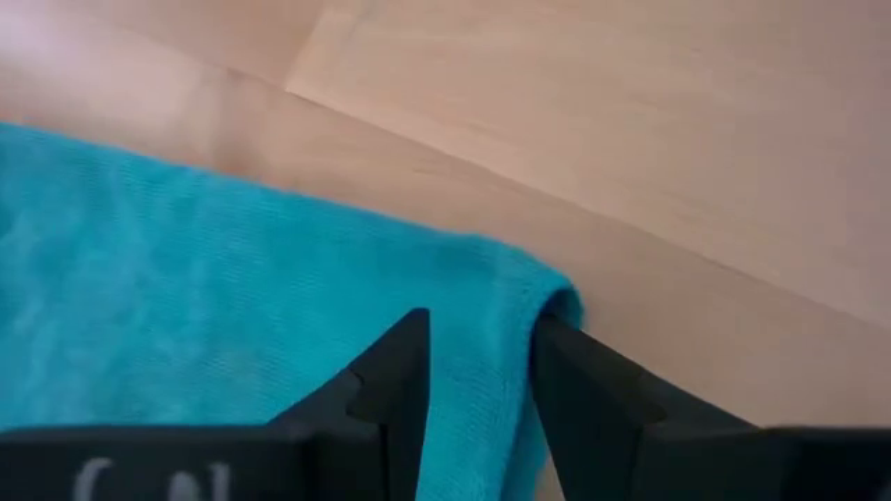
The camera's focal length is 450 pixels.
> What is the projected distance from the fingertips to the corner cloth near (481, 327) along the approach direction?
Approximately 0.016 m.
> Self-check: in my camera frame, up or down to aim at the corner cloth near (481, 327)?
Down.
